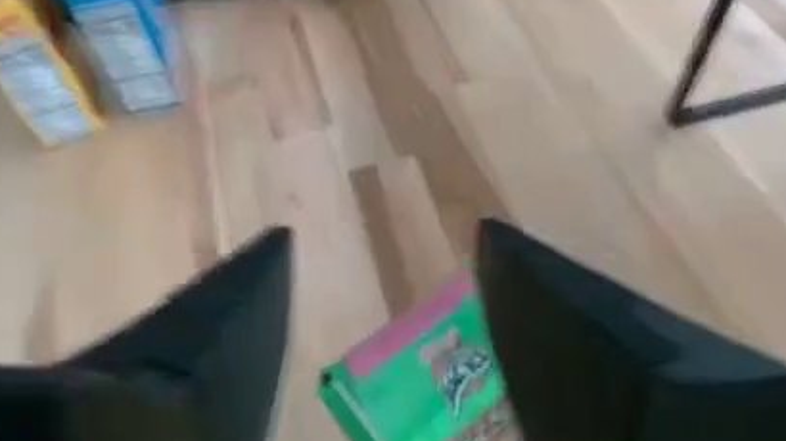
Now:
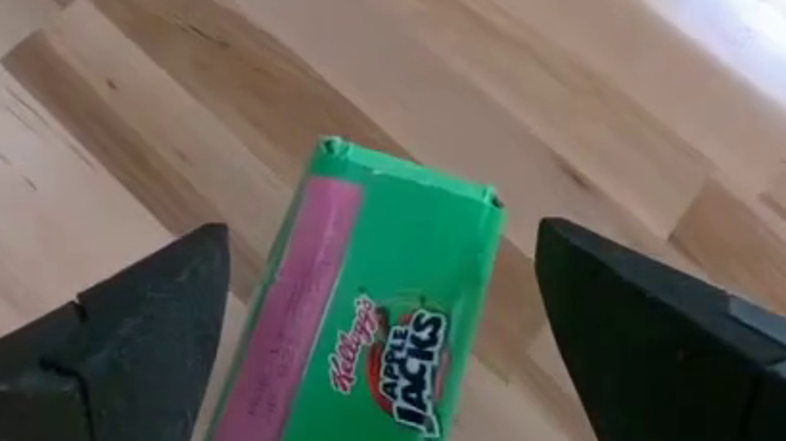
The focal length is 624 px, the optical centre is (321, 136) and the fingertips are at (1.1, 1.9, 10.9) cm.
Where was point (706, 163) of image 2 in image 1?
out of view
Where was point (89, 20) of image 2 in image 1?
[409, 170]
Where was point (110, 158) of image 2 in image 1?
[378, 256]
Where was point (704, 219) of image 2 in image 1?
out of view
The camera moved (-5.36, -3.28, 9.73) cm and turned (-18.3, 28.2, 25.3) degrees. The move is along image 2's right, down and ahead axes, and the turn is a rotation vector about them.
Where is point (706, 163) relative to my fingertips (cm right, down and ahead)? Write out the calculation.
Same point in image 1: out of view, so can't triangulate
Estimated depth ≈ 26.4 cm
Right of the camera = (x - centre x) * depth / focal length = (706 - 321) * 26.4 / 624 = 16.3 cm
Down from the camera = (y - centre y) * depth / focal length = (163 - 136) * 26.4 / 624 = 1.1 cm
Offset = (right, down, depth) - fingertips = (16.3, 1.1, 26.4) - (1.1, 1.9, 10.9) = (15.2, -0.8, 15.5) cm
Between the fingers? no
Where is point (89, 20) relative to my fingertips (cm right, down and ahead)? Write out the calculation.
Same point in image 1: (409, 170)
Lens distortion: small, but the point shifts too little to triangulate reliably
Estimated depth ≈ 26.4 cm
Right of the camera = (x - centre x) * depth / focal length = (89 - 321) * 26.4 / 624 = -9.8 cm
Down from the camera = (y - centre y) * depth / focal length = (20 - 136) * 26.4 / 624 = -4.9 cm
Offset = (right, down, depth) - fingertips = (-9.8, -4.9, 26.4) - (1.1, 1.9, 10.9) = (-10.9, -6.8, 15.5) cm
Between the fingers? no
